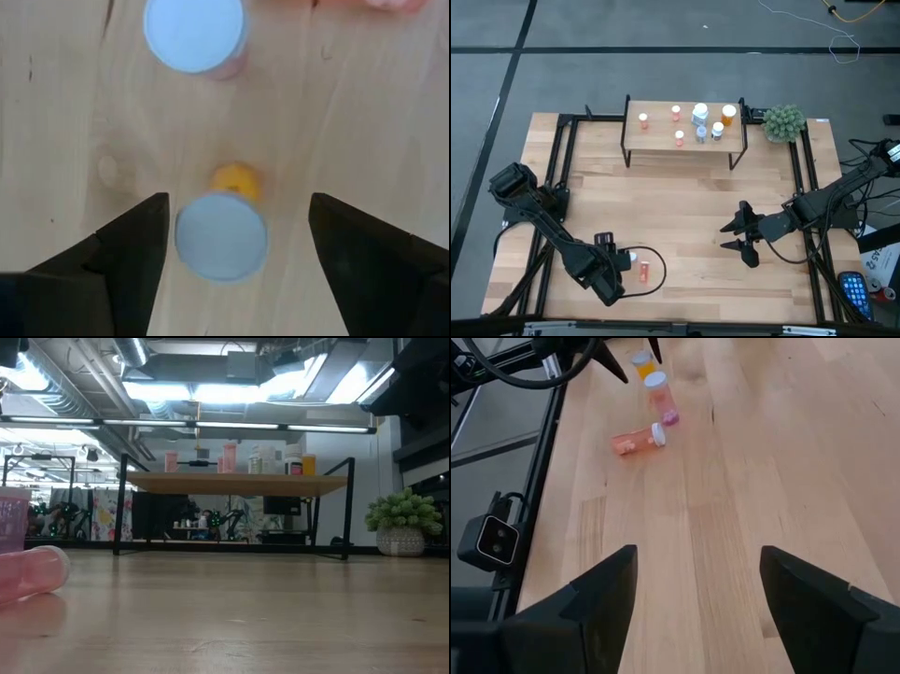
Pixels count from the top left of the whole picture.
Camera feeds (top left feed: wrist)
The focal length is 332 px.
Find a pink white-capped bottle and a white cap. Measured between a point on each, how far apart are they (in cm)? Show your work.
Pink white-capped bottle: pixel (194, 20), depth ≈ 8.6 cm
White cap: pixel (220, 236), depth ≈ 12.3 cm
Difference in the image plane ≈ 6.6 cm
Depth difference = 12.3 − 8.6 = 3.7 cm
Straight-line distance = √(difference in the image plane² + depth difference²) = √(6.6² + 3.7²) = 7.6 cm
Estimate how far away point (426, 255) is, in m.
0.06
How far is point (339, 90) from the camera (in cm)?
17.5
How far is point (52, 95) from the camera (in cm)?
17.9
